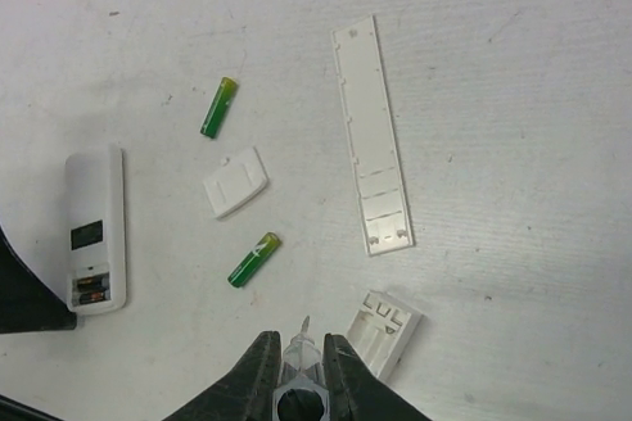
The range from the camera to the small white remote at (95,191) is 40 centimeters.
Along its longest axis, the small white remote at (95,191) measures 13 centimeters.
